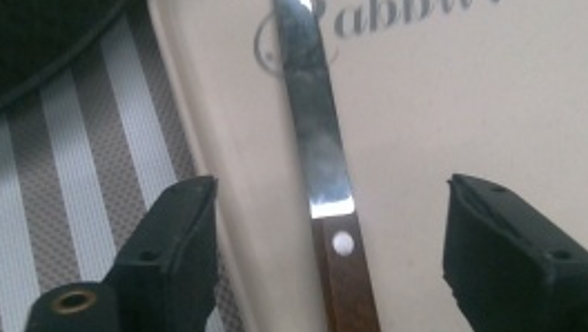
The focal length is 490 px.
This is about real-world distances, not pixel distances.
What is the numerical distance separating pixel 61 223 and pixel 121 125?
0.118ft

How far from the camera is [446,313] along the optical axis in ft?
0.45

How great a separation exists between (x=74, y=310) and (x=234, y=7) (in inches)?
5.22

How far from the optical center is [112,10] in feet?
0.47

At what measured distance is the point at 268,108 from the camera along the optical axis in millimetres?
158

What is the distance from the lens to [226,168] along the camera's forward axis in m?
0.15

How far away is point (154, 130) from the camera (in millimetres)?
155

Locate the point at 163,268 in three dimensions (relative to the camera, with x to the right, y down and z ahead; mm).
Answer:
(-19, 15, 68)

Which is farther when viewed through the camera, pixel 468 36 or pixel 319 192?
pixel 468 36

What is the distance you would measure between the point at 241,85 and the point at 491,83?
8.6 centimetres

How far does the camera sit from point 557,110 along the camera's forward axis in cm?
16.7

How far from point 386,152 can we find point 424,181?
0.59 inches

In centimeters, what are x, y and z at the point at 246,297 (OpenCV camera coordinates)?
(-1.3, 3.5, 12.5)

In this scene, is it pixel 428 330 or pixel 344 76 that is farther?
pixel 344 76

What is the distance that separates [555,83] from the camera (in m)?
0.17

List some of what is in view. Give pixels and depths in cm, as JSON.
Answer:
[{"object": "wooden-handled steel table knife", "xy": [324, 194], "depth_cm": 14.3}]

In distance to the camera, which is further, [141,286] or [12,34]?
[12,34]

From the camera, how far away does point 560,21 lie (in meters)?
0.18
